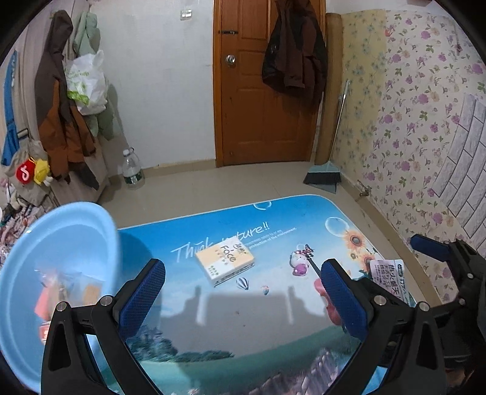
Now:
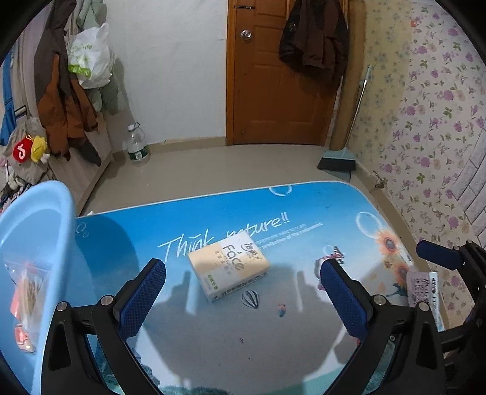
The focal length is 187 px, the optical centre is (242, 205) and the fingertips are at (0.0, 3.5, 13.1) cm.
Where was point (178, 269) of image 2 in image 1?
[188, 266]
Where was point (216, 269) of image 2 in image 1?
[216, 262]
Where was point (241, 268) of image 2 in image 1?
[234, 260]
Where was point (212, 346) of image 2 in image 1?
[216, 317]
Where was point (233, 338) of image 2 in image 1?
[231, 311]
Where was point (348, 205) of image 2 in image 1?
[319, 213]
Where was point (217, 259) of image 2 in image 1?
[217, 255]
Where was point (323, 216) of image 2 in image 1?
[297, 222]
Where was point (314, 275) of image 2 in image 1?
[289, 265]
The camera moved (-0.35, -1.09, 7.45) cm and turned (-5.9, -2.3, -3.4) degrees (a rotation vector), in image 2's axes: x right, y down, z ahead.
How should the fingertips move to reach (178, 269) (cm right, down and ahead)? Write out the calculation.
In image 1: (188, 266)
Lens distortion: small
Corrected for the turn = (188, 266) rotated by (5.9, 2.3, 3.4) degrees = (195, 242)
Parallax in y = 242 − 269 = -27 px
Pixels from centre = 242 − 205 = 37 px
Depth = (focal length × move down − pixels from centre × move ahead) ÷ parallax = (187 × (-1.09) − 37 × 7.45) ÷ (-27) = (-203.83 − 275.65) ÷ (-27) = -479.48 ÷ (-27) = 17.8 cm
Right of the camera ≈ -6.6 cm
Down from the camera ≈ 6.6 cm
From the fingertips = (right, down, depth) − fingertips = (-6.6, 6.6, 17.8) − (0.0, 3.5, 13.1) = (-6.6, 3.1, 4.7) cm
Between the fingers? no
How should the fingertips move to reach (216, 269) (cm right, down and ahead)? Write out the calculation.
In image 1: (216, 262)
Lens distortion: small
Corrected for the turn = (216, 262) rotated by (5.9, 2.3, 3.4) degrees = (221, 240)
Parallax in y = 240 − 269 = -29 px
Pixels from centre = 240 − 205 = 35 px
Depth = (focal length × move down − pixels from centre × move ahead) ÷ parallax = (187 × (-1.09) − 35 × 7.45) ÷ (-29) = (-203.83 − 260.75) ÷ (-29) = -464.58 ÷ (-29) = 16.0 cm
Right of the camera ≈ -2.4 cm
Down from the camera ≈ 5.8 cm
From the fingertips = (right, down, depth) − fingertips = (-2.4, 5.8, 16.0) − (0.0, 3.5, 13.1) = (-2.4, 2.3, 2.9) cm
Between the fingers? no
